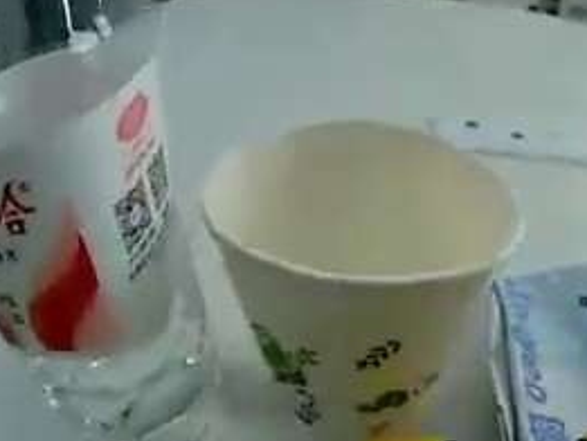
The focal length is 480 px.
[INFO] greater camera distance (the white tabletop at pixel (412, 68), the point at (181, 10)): The point at (181, 10)
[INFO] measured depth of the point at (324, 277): 3.3 inches
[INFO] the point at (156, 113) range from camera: 3.9 inches
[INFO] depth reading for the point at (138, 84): 3.5 inches
